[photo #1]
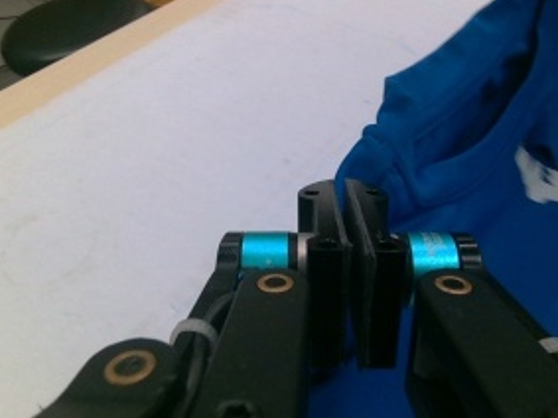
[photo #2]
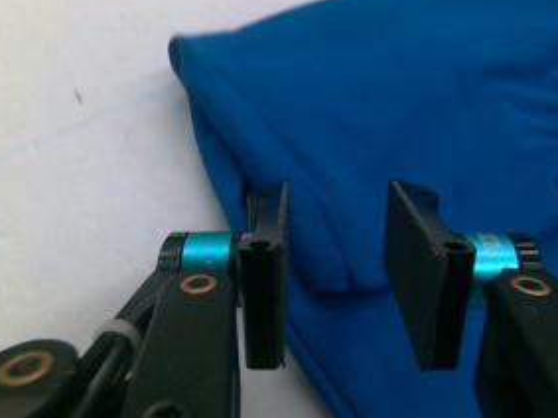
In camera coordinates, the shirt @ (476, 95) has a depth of 16.7 centimeters.
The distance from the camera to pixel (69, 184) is 13.8 centimeters.
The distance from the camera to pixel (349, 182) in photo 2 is 13.6 centimeters.
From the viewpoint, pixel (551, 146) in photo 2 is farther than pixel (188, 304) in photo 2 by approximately 9.2 centimeters.
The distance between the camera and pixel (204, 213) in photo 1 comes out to 24.2 centimeters.
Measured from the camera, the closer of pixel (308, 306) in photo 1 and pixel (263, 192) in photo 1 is pixel (308, 306) in photo 1.
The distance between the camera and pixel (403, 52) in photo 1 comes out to 32.5 centimeters.
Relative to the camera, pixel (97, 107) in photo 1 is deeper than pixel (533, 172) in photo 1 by 7.9 centimeters.
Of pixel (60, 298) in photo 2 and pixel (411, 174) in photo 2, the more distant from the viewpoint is pixel (411, 174) in photo 2.
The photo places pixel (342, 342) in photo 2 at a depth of 12.4 centimeters.
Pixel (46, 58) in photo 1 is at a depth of 81.5 centimeters.
